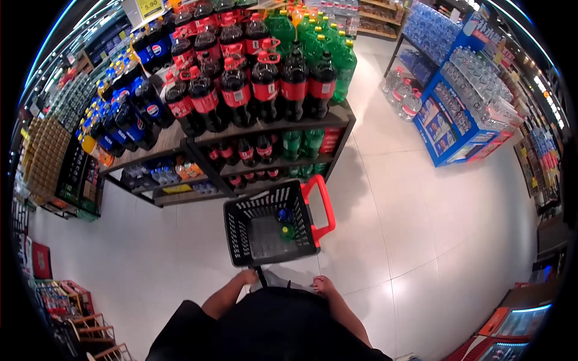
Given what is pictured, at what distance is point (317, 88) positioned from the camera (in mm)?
625

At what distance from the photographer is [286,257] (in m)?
1.247

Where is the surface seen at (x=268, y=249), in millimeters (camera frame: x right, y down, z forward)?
(-191, 517, 1370)

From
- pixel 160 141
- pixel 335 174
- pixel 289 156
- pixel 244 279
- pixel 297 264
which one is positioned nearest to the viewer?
pixel 244 279

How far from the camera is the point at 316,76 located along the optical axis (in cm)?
58.0

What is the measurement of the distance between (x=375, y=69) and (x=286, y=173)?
228.7 cm

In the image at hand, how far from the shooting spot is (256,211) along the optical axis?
4.134 ft

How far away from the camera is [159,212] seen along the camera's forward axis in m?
1.358

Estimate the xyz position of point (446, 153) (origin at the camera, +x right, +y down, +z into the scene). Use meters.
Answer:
(1.702, -0.321, 1.513)

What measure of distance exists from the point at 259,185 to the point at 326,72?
958 mm

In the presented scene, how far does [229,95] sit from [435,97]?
2.115m

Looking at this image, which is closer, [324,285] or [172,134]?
[324,285]

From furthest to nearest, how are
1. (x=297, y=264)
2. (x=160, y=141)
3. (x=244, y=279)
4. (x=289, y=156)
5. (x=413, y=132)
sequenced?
1. (x=413, y=132)
2. (x=297, y=264)
3. (x=289, y=156)
4. (x=160, y=141)
5. (x=244, y=279)

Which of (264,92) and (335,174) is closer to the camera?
(264,92)

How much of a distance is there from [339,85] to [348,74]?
7.5cm

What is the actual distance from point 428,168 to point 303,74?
1966mm

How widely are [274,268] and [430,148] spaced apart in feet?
6.749

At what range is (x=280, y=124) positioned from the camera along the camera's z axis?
0.782 m

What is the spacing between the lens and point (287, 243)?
1.329 metres

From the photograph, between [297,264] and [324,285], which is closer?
[324,285]

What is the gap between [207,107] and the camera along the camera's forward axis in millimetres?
583

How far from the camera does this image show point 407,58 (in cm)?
162.8

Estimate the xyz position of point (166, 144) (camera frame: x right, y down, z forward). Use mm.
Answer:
(-599, -179, 714)
